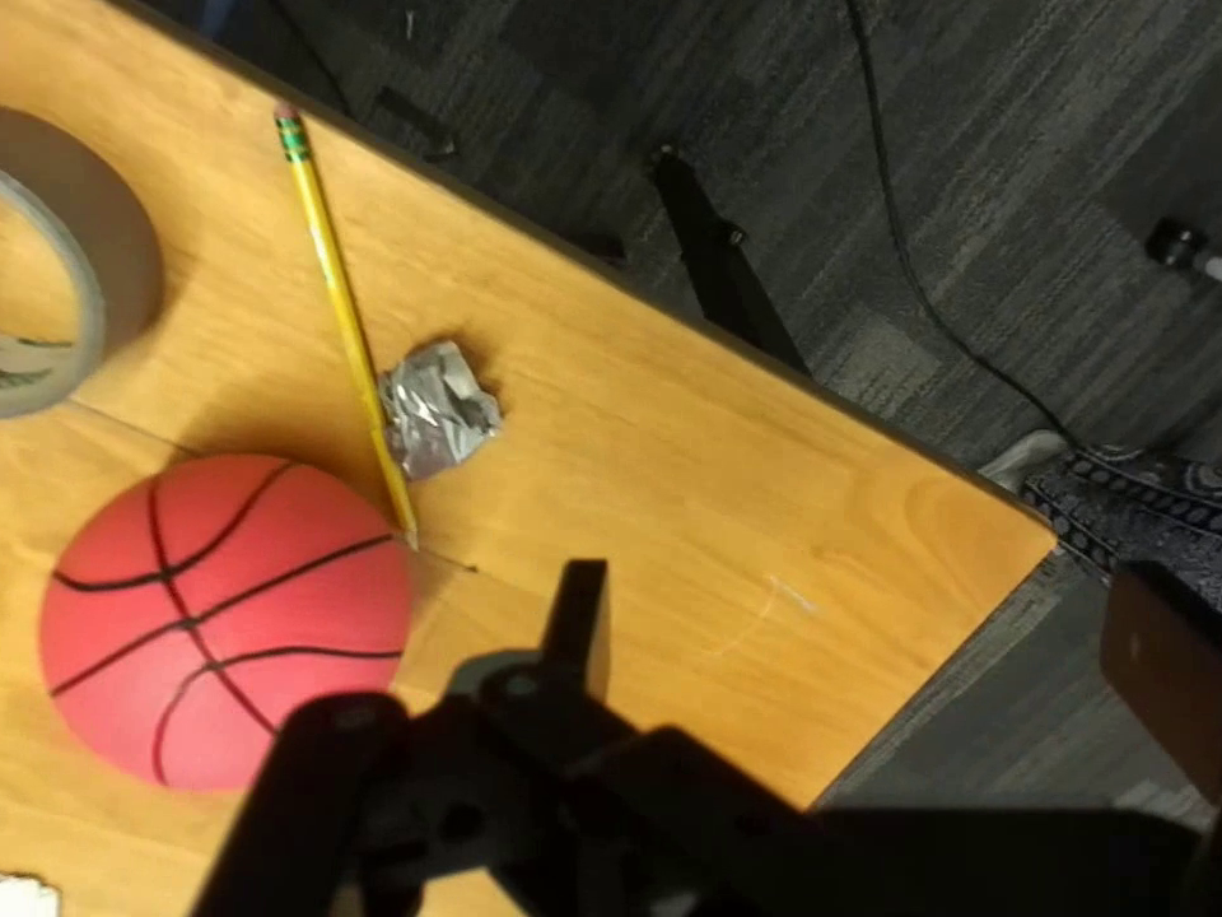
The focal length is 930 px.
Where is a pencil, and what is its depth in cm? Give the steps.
Position in the image: (343, 306)
Edge pixels: (284, 107), (418, 548)
Size in the image = sqrt((418 - 284)^2 + (548 - 107)^2) = 461 px
Physical size ≈ 17.7 cm
Depth = focal length * physical size / size in the image = 930 * 17.7 / 461 = 35.7 cm
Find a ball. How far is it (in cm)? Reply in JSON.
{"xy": [228, 625], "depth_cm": 30.8}
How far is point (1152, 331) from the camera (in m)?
1.534
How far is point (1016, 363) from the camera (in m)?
1.550
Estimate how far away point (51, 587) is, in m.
0.318
